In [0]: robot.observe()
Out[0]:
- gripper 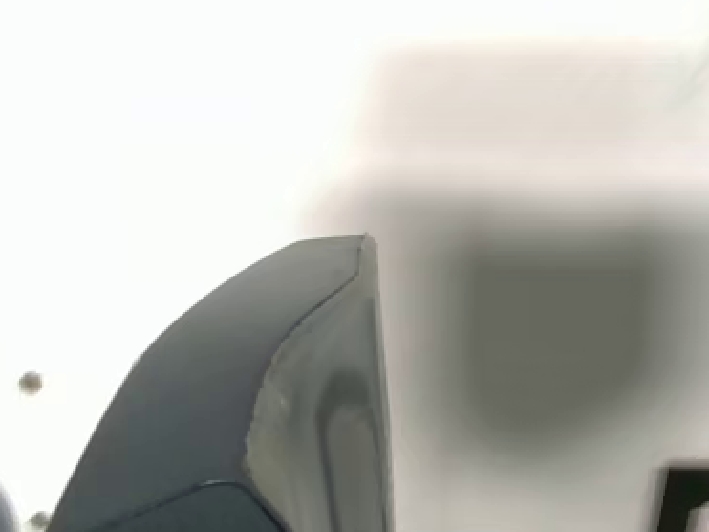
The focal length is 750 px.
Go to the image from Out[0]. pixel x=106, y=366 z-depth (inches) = 10.5
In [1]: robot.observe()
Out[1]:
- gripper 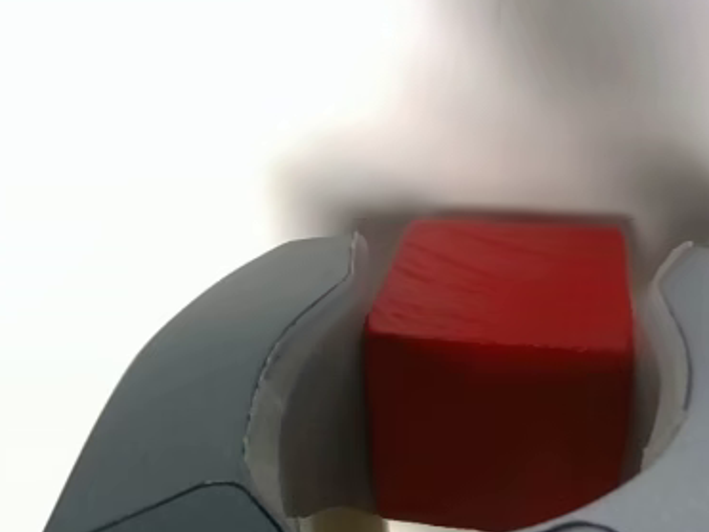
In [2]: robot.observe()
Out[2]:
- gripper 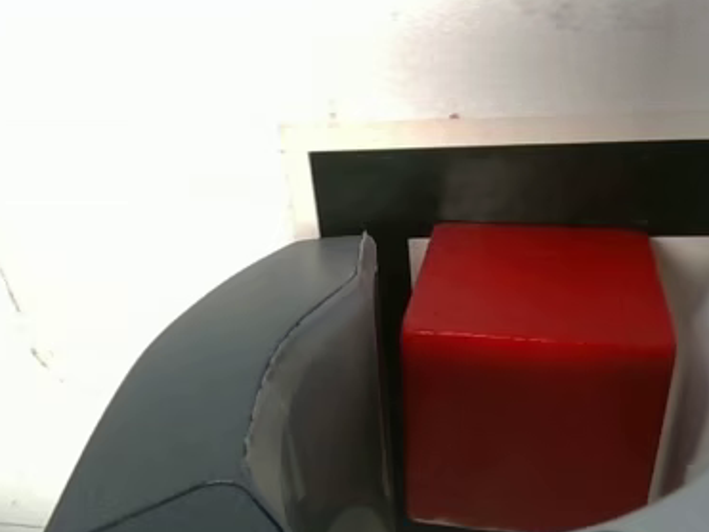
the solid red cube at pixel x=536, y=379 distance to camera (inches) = 4.3
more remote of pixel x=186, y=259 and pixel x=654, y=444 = pixel x=186, y=259
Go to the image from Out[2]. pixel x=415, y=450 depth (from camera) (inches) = 4.8
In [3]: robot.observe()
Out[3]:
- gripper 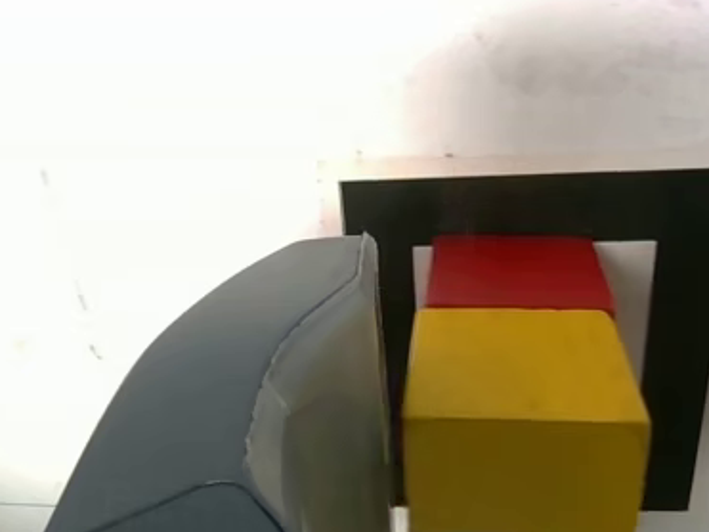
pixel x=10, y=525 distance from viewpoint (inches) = 10.1
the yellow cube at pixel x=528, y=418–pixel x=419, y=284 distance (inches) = 3.2
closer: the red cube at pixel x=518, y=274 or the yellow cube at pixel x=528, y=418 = yellow cube
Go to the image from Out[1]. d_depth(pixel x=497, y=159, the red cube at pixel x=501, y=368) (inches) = 1.6
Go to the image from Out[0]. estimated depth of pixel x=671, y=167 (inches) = 8.9
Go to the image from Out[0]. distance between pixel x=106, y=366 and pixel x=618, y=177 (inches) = 7.3
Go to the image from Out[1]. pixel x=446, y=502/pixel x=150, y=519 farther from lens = pixel x=446, y=502
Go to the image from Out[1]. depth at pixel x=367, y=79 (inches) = 5.9
